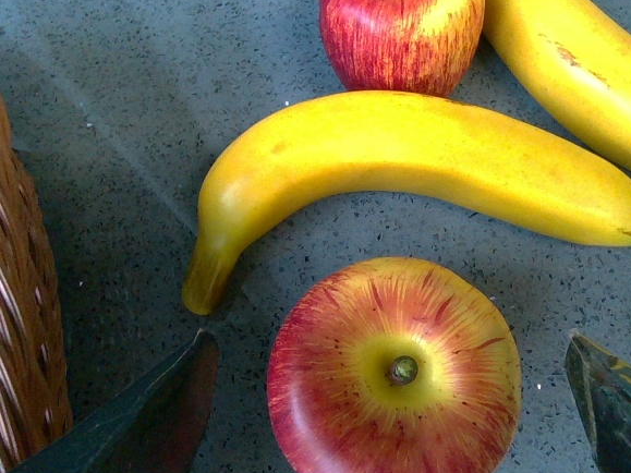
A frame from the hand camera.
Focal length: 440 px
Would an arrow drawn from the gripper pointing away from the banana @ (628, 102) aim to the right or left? Left.
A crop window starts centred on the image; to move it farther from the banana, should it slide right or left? Left.
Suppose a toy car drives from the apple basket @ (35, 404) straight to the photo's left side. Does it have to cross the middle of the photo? No.
